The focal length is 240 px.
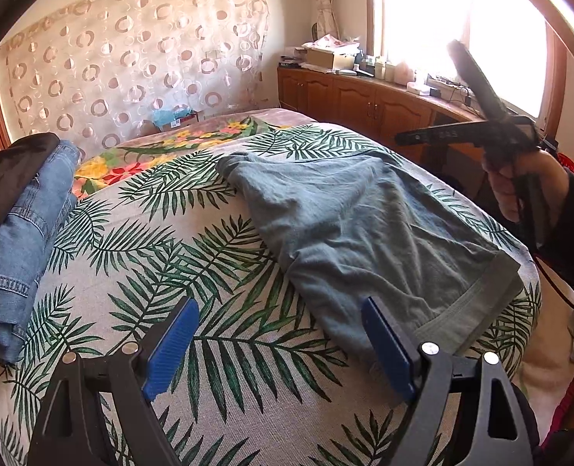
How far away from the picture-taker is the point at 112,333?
135 millimetres

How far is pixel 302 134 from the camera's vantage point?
1.298 ft

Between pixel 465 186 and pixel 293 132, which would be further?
pixel 465 186

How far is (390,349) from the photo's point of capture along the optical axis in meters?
0.078

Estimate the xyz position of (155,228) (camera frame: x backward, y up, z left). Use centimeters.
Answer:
(-22.1, 0.6, 13.6)

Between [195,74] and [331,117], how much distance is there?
3.743 feet

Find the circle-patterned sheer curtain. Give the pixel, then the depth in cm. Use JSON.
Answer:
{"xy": [131, 68], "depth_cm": 118.1}

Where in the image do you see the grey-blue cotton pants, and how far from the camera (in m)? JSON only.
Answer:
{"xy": [363, 226], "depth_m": 0.203}

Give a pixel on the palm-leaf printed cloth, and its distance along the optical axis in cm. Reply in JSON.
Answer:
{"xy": [216, 272], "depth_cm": 18.2}

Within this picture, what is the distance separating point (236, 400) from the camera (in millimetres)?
113

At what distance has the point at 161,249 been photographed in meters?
0.200

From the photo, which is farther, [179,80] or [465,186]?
[179,80]

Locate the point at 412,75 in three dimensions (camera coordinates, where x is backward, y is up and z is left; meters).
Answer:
(-1.123, 1.012, -0.805)

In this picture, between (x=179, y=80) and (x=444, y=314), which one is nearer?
(x=444, y=314)

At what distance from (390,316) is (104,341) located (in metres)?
0.193

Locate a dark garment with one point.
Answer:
[12, 164]

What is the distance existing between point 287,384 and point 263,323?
1.77 inches

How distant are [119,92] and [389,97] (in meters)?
1.882

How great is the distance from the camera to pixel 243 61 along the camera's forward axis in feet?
5.271

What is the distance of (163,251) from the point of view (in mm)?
198

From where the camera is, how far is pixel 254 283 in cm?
17.5
